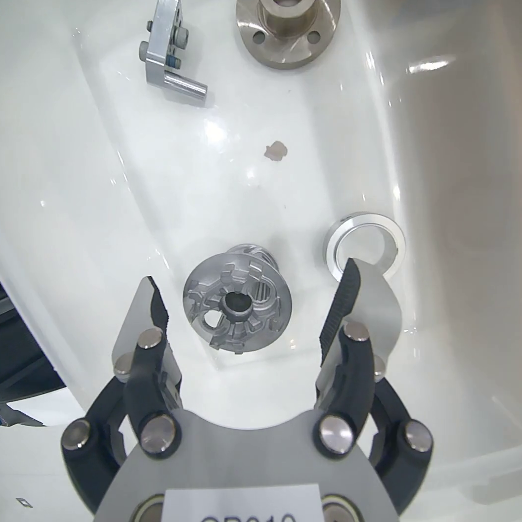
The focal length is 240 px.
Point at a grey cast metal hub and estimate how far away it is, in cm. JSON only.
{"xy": [237, 310], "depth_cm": 13.1}
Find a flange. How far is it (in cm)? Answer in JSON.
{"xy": [287, 29], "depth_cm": 11.9}
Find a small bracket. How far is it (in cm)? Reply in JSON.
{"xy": [168, 49], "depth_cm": 12.3}
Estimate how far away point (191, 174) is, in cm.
16.2
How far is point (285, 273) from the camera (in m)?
0.180
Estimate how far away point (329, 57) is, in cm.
13.2
